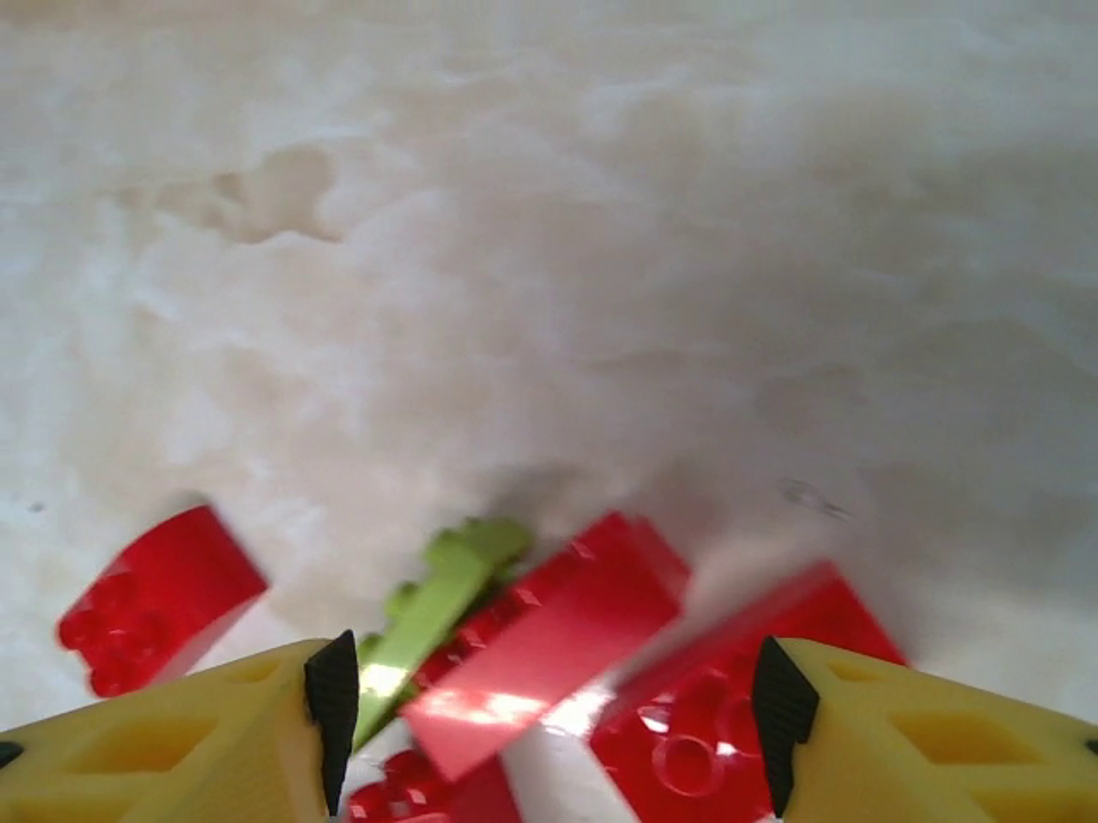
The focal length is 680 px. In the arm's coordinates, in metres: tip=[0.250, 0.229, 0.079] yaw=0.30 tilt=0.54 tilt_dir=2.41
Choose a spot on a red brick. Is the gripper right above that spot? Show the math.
Red brick: pixel (549, 636)
Spot straight below the gripper: (613, 600)
Offset right in the picture ≈ -0.013 m
Offset up in the picture ≈ -0.008 m
Picture right, in the arm's axes = (cos(yaw), sin(yaw)) = (cos(0.30), sin(0.30)) = (0.955, 0.296)
Picture up, in the arm's axes = (-sin(yaw), cos(yaw)) = (-0.296, 0.955)
Move = offset right × picture right + offset up × picture up = -0.013 × (0.955, 0.296) + (-0.008) × (-0.296, 0.955) = (-0.010, -0.011) m
Goal = tip + move = (0.250, 0.229) + (-0.010, -0.011) = (0.240, 0.218) m
Length of the move = √((-0.010)² + (-0.011)²) = 0.015 m
Lined up (within 0.02 m)? 0.015 < 0.02, so yes
